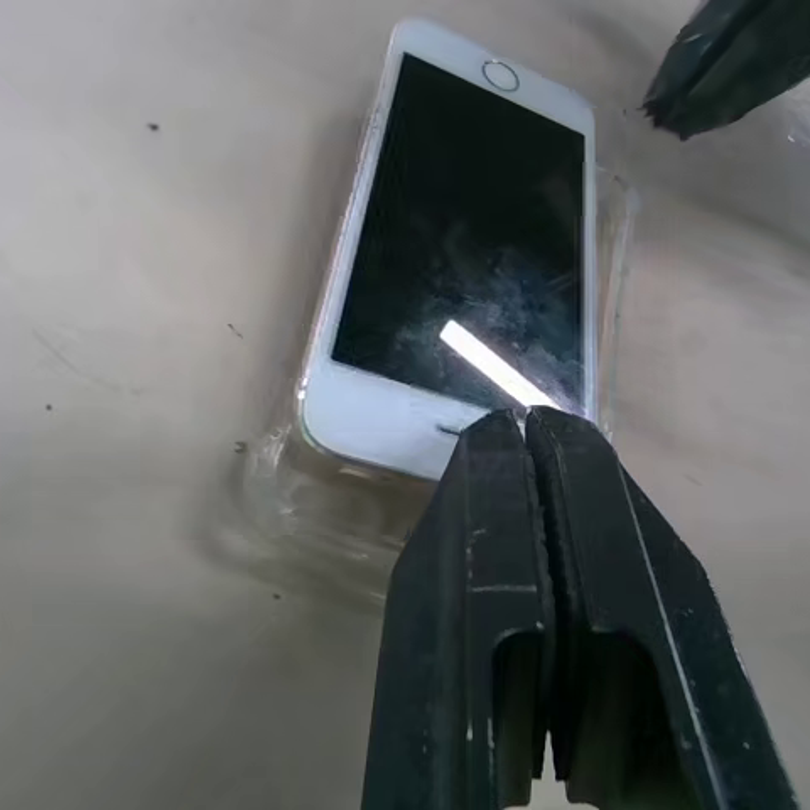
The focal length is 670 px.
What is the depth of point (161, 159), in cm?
13.0
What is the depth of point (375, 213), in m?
0.12
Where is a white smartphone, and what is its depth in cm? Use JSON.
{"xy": [458, 311], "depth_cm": 11.8}
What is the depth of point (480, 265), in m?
0.12
